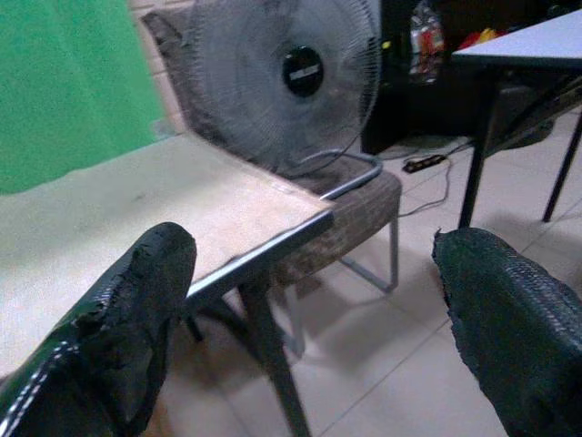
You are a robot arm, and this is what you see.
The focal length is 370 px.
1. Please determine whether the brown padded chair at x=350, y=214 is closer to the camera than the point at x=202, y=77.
Nope.
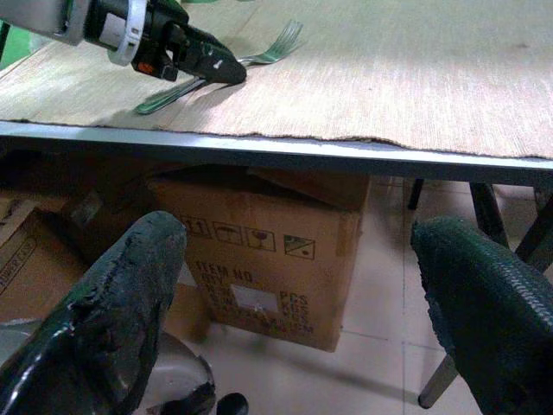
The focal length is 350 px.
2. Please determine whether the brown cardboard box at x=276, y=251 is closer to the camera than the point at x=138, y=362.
Nope.
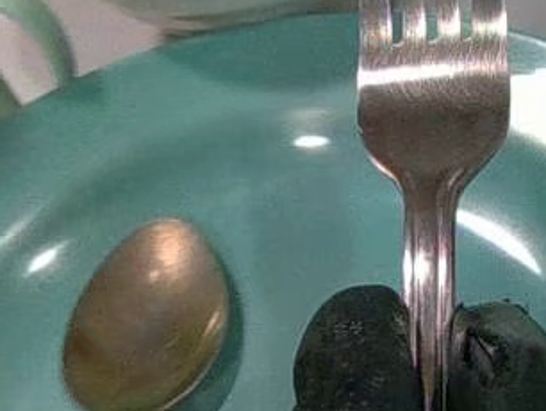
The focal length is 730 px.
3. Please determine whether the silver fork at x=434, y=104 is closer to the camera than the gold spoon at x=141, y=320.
Yep.
